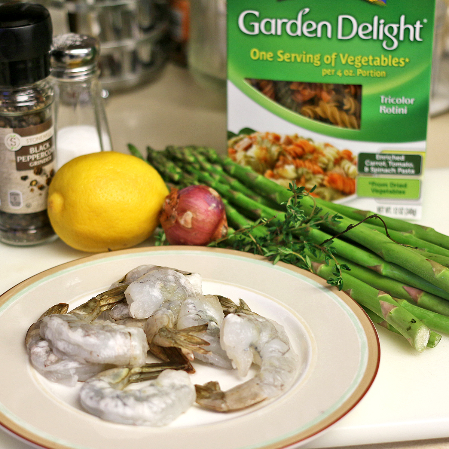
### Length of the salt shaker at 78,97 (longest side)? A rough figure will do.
~9 cm.

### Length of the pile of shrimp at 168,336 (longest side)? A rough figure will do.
~15 cm.

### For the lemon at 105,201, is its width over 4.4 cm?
Yes.

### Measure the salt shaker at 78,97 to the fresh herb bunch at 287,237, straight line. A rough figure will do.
~21 cm.

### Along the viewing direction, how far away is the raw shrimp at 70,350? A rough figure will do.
~46 cm.

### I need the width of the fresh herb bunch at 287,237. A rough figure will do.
~5 cm.

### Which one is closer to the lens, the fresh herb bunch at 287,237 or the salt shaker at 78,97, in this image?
The fresh herb bunch.

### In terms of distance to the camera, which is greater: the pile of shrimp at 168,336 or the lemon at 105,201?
The lemon.

